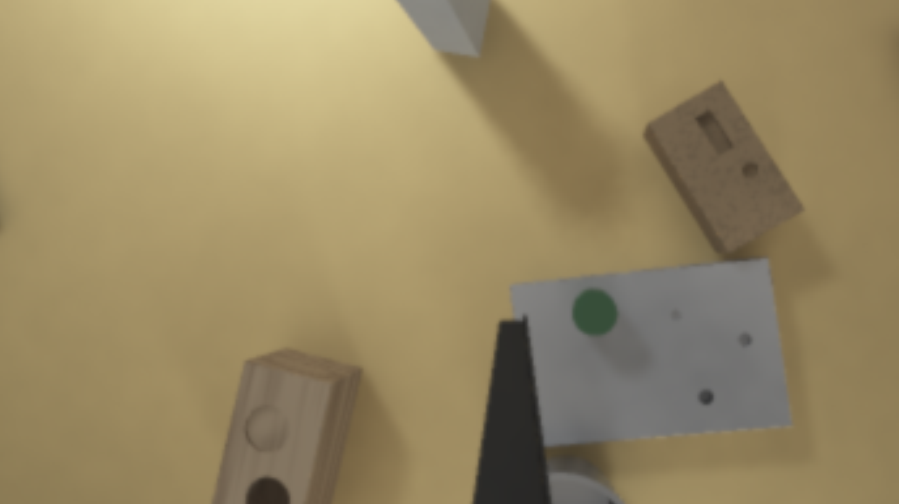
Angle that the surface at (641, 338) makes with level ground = 0°
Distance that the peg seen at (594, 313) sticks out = 3.2 centimetres
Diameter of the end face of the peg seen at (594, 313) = 2.1 centimetres
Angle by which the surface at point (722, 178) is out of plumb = 90°
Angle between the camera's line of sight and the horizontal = 81°
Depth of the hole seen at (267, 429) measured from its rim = 0.3 centimetres
